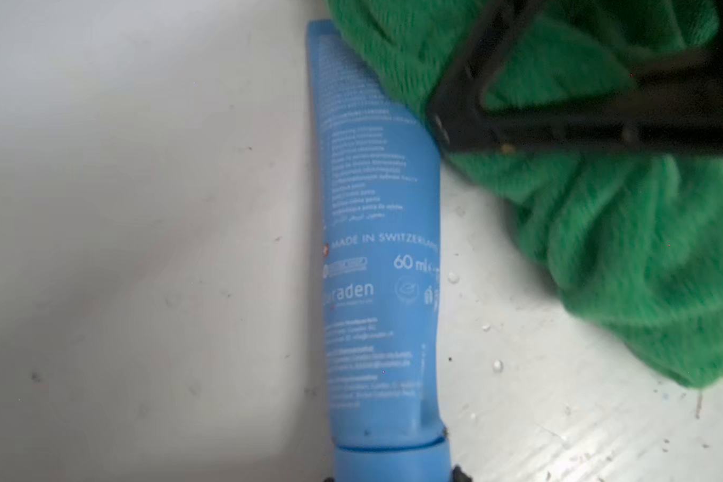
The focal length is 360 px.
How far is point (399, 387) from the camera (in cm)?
8.5
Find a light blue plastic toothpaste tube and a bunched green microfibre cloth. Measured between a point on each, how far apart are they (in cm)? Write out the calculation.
Light blue plastic toothpaste tube: pixel (379, 285), depth ≈ 8.8 cm
Bunched green microfibre cloth: pixel (680, 252), depth ≈ 8.7 cm
Offset in the image plane ≈ 7.4 cm
Depth offset = 8.8 − 8.7 = 0.1 cm
Total distance = √(offset in the image plane² + depth offset²) = √(7.4² + 0.1²) = 7.4 cm
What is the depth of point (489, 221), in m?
0.114
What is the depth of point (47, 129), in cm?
10.7
